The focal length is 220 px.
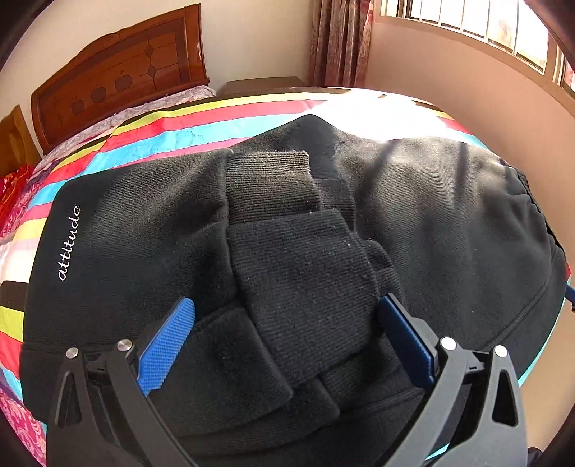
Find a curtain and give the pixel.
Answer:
(340, 39)

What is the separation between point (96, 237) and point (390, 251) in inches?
8.00

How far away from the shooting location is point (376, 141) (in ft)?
0.64

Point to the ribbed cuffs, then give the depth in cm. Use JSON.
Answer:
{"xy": [302, 259], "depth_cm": 10.3}

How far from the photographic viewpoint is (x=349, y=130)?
26.7 centimetres

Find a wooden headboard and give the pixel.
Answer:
[119,72]

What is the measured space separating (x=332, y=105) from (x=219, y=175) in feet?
0.97

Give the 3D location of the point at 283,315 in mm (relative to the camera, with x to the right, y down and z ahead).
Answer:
(-2, 33, 89)

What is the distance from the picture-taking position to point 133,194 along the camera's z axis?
0.414ft

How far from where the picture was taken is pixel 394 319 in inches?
3.21

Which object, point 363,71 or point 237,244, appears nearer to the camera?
point 237,244

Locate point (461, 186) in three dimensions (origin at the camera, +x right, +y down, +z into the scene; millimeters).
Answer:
(178, -51, 169)

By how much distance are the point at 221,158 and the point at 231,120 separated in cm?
19.7

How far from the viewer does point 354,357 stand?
0.279 ft

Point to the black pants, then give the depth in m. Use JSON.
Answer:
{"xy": [449, 223], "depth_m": 0.142}

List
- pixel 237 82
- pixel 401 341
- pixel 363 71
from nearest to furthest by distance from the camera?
pixel 401 341
pixel 363 71
pixel 237 82

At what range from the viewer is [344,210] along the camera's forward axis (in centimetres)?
13.1

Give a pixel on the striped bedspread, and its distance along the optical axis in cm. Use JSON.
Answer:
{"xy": [215, 121], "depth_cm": 28.0}

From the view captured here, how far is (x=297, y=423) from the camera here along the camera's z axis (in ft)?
0.23

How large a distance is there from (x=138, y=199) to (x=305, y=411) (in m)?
0.16

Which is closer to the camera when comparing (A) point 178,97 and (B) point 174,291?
(B) point 174,291

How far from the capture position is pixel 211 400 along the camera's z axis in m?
0.07
